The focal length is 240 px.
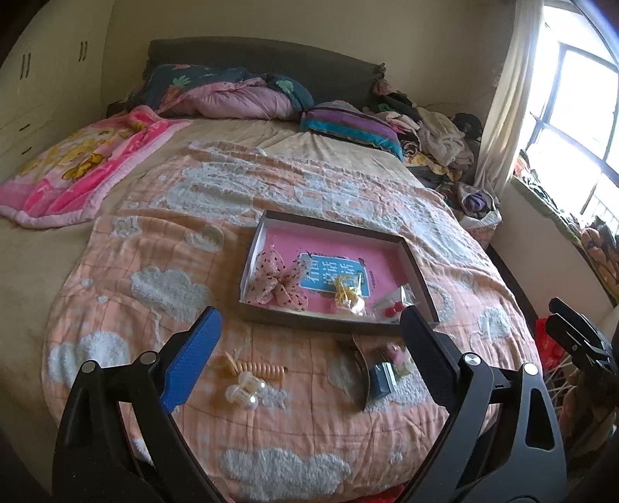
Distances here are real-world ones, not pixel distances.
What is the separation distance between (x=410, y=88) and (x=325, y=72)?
2.830 feet

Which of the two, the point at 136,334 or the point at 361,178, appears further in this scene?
the point at 361,178

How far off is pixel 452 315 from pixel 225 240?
447 mm

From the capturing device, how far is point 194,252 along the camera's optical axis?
0.367 meters

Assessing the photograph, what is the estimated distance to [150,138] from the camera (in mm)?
688

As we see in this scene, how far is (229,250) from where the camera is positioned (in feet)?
1.290

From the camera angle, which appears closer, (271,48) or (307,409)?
(307,409)

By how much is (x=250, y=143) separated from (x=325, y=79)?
4.372ft

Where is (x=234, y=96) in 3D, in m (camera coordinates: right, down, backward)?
(-0.406, -0.814, -1.069)

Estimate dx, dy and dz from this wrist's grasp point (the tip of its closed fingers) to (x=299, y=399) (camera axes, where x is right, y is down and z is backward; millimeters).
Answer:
(-11, 148, -111)

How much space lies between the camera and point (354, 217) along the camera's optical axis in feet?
1.837

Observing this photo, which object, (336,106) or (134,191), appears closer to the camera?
(134,191)

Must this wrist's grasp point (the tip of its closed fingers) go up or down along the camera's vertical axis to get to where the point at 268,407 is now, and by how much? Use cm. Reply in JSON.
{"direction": "down", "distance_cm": 15.1}

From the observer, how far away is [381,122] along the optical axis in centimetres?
125.3

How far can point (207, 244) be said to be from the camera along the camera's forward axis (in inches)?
15.28

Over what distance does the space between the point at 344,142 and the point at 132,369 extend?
1288 mm

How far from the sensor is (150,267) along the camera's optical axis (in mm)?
324

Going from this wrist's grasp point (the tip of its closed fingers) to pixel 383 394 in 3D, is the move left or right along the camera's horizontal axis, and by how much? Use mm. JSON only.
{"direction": "right", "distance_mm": 94}

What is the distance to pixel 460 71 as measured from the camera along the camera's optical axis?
1.567m

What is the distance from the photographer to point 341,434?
8.58 inches

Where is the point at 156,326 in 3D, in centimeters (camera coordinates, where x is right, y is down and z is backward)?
(-19.8, 10.4, -25.3)

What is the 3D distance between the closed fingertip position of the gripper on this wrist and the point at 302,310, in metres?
0.191

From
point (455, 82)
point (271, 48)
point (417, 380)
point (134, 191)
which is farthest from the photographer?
point (455, 82)

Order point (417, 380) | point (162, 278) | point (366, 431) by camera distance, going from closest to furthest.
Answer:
point (366, 431) < point (417, 380) < point (162, 278)

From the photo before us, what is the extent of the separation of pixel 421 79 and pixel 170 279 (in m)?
2.563

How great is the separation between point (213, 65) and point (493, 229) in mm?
2549

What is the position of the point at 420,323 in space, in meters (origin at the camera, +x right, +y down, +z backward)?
(0.048, 0.033, -0.092)
